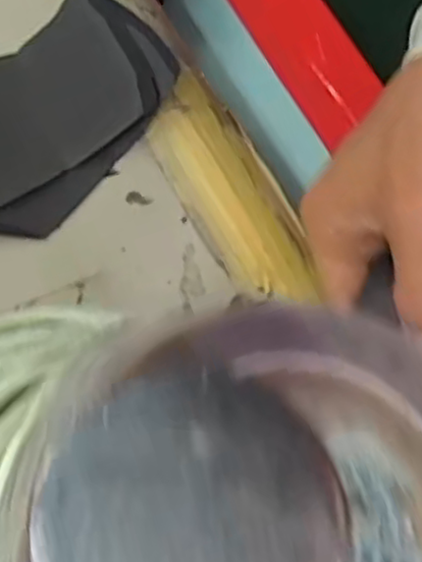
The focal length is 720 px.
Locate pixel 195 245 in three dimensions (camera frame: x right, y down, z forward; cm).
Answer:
(-0.7, -1.5, 30.3)

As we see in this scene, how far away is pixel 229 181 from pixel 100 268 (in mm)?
68

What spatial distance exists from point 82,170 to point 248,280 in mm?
86

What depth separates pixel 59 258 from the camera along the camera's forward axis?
11.76 inches

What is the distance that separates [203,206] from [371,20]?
3.830 ft

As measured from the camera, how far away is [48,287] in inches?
11.66

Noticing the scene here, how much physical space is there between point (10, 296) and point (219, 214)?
9.4cm

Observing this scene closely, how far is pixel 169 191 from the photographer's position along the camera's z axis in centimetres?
31.0

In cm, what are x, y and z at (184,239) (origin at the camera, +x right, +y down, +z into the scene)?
(-1.1, -1.8, 30.4)

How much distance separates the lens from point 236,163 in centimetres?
32.2

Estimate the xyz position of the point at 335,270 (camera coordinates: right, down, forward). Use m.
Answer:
(0.049, -0.004, 0.288)

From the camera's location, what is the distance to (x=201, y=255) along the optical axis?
30.2 centimetres

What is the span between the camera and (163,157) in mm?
315

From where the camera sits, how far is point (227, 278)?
300 mm

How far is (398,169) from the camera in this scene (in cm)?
24.8

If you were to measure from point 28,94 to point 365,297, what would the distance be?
0.558 feet

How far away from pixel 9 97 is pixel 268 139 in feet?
0.760

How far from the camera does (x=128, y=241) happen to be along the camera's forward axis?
303mm
